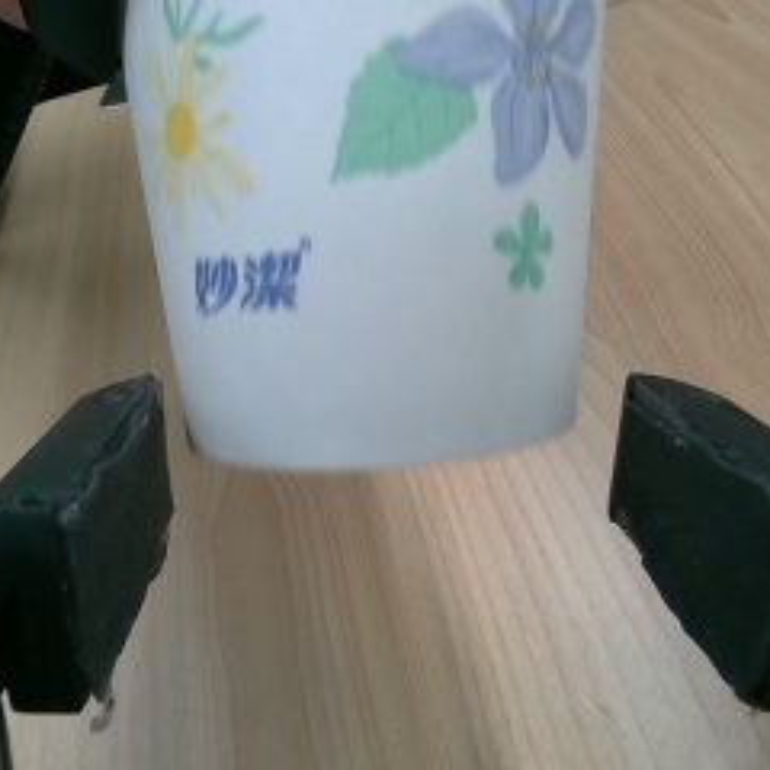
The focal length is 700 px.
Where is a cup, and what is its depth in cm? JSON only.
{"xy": [367, 129], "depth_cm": 7.1}
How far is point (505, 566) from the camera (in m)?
0.20
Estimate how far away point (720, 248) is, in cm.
25.7
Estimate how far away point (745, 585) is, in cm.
7.1
